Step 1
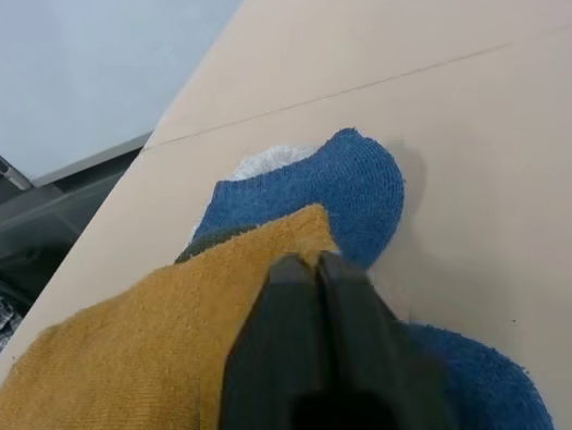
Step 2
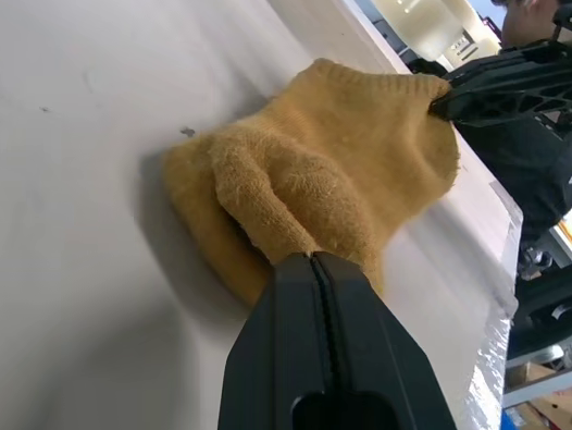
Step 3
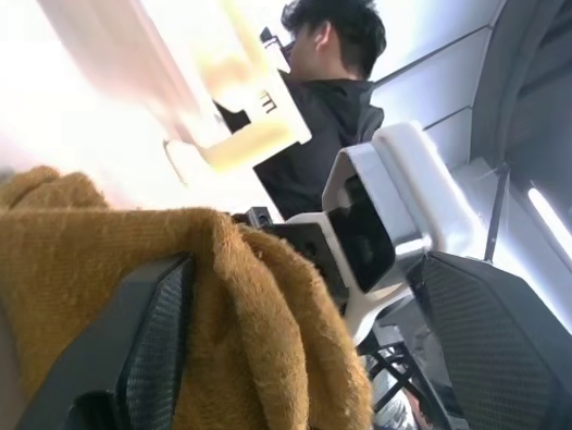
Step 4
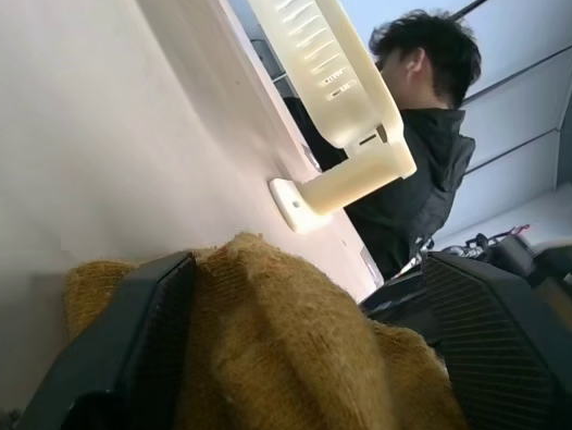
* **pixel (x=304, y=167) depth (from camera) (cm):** 54.4
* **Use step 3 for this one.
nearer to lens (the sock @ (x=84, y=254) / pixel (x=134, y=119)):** sock @ (x=84, y=254)
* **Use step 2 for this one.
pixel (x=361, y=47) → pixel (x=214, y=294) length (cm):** 40.6
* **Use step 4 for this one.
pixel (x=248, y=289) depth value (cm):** 9.0
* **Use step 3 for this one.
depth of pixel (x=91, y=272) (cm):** 10.1
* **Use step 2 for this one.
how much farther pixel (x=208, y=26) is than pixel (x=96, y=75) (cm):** 8.3
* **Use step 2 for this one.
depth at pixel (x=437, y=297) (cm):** 22.4
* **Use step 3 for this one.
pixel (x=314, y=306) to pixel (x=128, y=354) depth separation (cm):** 3.7
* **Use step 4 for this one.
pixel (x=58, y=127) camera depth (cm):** 11.9
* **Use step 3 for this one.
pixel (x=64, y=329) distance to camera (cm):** 10.0
